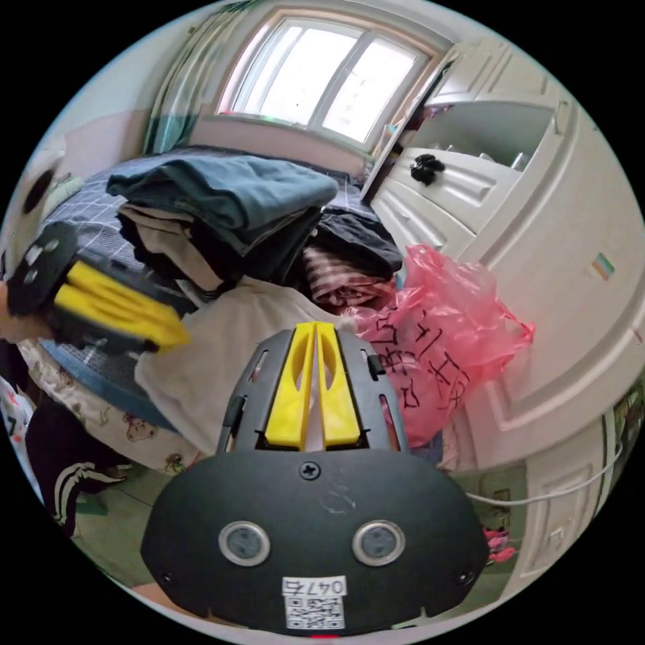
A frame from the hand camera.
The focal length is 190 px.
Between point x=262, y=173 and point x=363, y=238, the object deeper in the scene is point x=363, y=238.
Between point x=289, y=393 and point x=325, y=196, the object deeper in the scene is point x=325, y=196.
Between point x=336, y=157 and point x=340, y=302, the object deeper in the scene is point x=336, y=157.
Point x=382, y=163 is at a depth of 852 mm.
